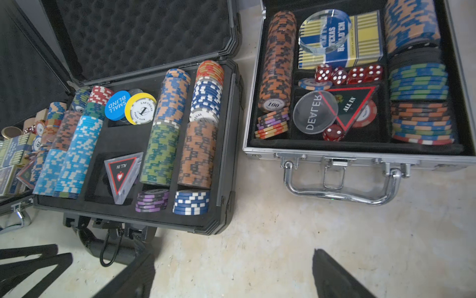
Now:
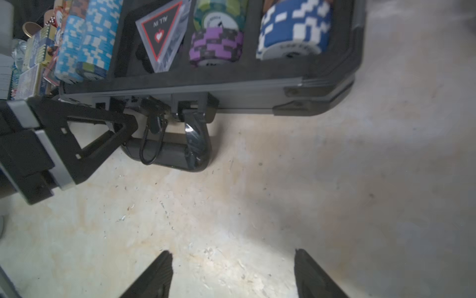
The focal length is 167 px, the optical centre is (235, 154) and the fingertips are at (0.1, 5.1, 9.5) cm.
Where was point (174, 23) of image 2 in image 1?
[131, 170]
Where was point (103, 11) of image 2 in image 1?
[80, 153]
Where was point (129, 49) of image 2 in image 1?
[97, 176]
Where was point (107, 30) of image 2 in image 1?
[82, 164]
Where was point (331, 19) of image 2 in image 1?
[208, 197]
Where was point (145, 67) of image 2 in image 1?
[109, 191]
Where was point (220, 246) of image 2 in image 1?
out of view
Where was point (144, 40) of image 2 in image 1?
[109, 176]
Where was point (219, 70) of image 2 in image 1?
[154, 215]
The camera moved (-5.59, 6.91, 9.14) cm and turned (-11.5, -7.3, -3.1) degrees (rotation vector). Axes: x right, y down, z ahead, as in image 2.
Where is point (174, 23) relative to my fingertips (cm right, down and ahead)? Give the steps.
Same point in image 1: (131, 170)
Lens distortion: small, but non-square pixels can throw off triangulation
Estimated depth: about 13.8 cm
Right of the camera: about -5.0 cm
Down from the camera: about -10.1 cm
From the fingertips = (right, down, depth) - fingertips = (-5.0, -10.1, 13.8) - (0.1, 5.1, 9.5) = (-5.1, -15.2, 4.3) cm
Between the fingers? no
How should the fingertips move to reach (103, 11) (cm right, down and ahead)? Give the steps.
Same point in image 1: (80, 153)
Lens distortion: small, but non-square pixels can throw off triangulation
Estimated depth: about 16.9 cm
Right of the camera: about -13.4 cm
Down from the camera: about -13.5 cm
From the fingertips = (right, down, depth) - fingertips = (-13.4, -13.5, 16.9) - (0.1, 5.1, 9.5) = (-13.5, -18.6, 7.4) cm
Between the fingers? no
